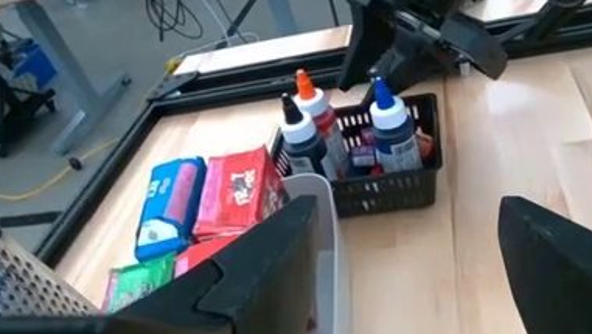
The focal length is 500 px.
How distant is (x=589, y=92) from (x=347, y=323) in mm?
342

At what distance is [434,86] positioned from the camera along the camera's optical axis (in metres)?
0.569

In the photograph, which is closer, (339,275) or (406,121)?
(339,275)

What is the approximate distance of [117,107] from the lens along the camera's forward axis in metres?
2.875

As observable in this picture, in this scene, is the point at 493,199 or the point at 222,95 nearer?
the point at 493,199

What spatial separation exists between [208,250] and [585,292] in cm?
23.4

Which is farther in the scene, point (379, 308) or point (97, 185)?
point (97, 185)

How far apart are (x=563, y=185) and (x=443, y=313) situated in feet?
0.505

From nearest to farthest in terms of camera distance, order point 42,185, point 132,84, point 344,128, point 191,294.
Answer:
1. point 191,294
2. point 344,128
3. point 42,185
4. point 132,84

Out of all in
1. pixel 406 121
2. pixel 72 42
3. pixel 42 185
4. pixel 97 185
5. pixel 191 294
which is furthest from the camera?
pixel 72 42

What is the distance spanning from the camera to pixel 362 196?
16.72 inches

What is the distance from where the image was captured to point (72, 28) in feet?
13.690

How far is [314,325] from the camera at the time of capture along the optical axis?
370 mm

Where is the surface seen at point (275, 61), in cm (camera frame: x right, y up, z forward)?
(-2.6, 14.9, 70.9)

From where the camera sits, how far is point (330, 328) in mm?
365

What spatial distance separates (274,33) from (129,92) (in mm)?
877

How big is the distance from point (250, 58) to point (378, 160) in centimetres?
38.8

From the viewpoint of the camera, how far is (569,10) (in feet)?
1.679

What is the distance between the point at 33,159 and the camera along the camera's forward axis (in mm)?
2686

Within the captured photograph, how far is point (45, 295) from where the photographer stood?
1.222ft

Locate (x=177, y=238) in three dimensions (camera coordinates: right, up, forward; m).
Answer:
(-0.066, -0.040, 0.303)

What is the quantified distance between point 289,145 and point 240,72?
1.058ft

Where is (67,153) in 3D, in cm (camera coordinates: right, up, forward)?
(-111.2, 7.5, 265.3)
